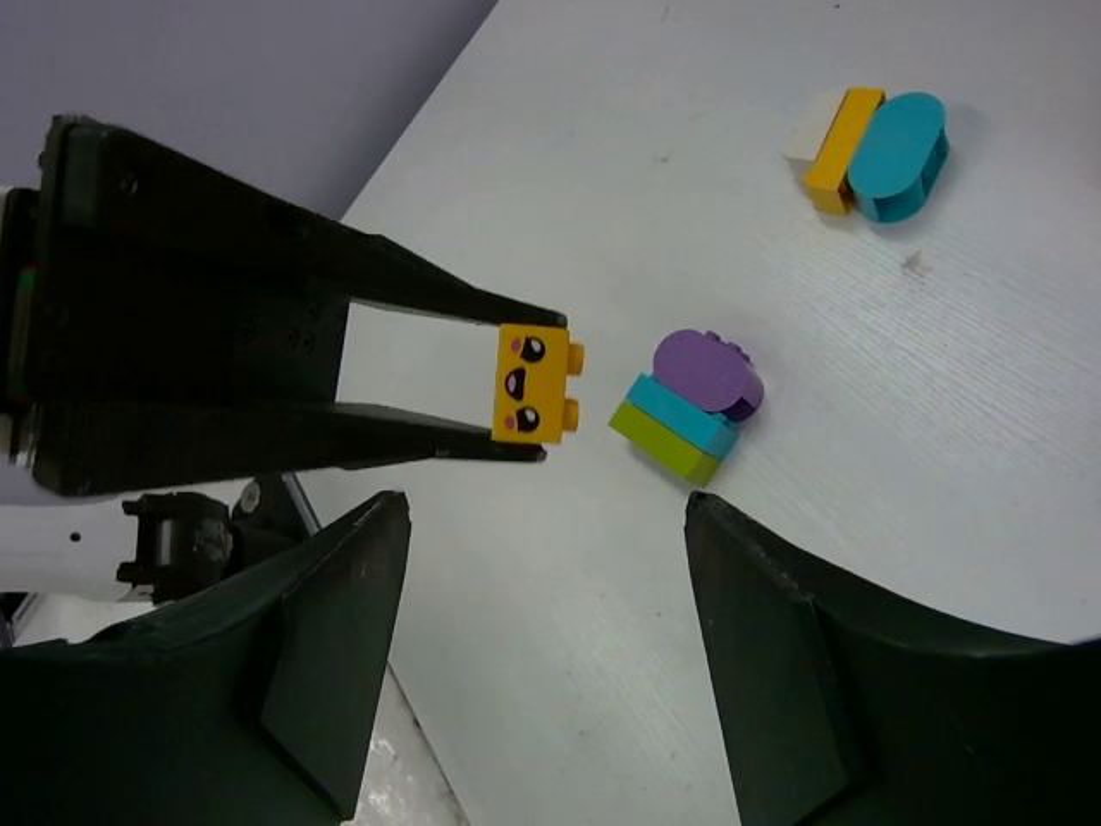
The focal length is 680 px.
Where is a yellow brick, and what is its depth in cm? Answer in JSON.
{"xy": [828, 179], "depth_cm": 38.1}
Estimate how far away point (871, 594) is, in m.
0.087
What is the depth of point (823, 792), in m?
0.075
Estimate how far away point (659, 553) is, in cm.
41.5
